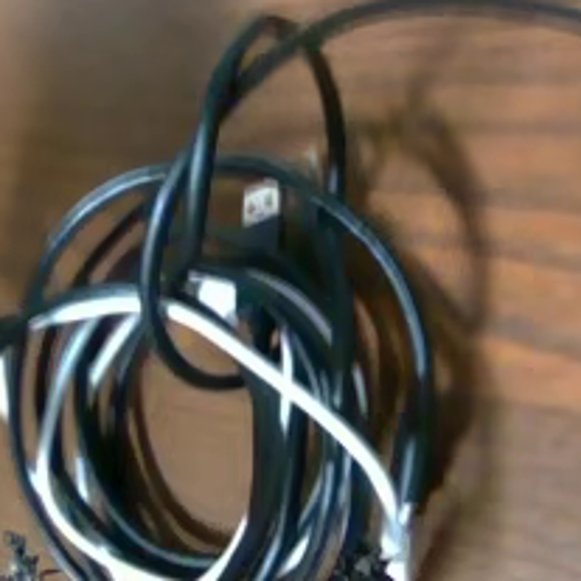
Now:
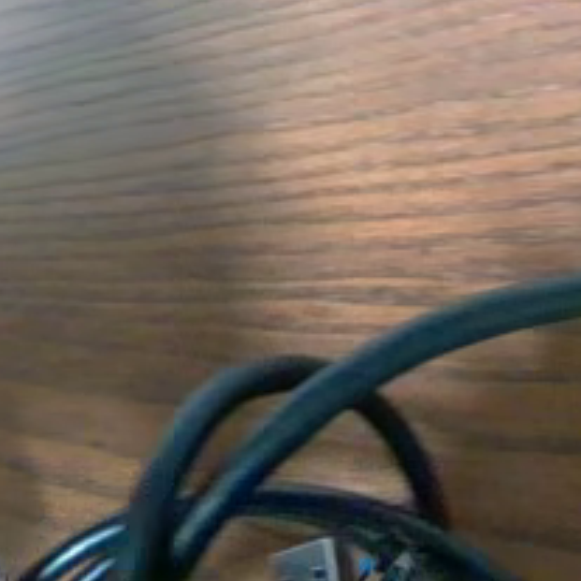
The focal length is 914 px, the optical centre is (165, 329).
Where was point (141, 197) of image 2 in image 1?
out of view
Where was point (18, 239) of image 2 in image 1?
[81, 18]
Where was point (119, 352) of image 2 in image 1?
[140, 92]
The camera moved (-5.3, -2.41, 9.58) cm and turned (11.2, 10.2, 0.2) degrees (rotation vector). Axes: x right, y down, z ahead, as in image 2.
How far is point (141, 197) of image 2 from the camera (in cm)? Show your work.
In image 1: out of view, so can't triangulate
Depth by eye ~ 22.8 cm
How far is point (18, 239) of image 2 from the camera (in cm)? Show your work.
In image 1: (81, 18)
Lens distortion: small
Corrected for the turn = (81, 18) rotated by (-11.2, -10.2, -0.2) degrees = (-81, 201)
Disparity in x = -81 - 18 = -99 px
Pixels from centre = -81 - 165 = -246 px
Depth = (focal length * move right - pixels from centre * move ahead) / disparity = (914 * (-5.3) - (-246) * 9.58) / (-99) = (-4844.2 - (-2356.68)) / (-99) = -2487.52 / (-99) = 25.1 cm
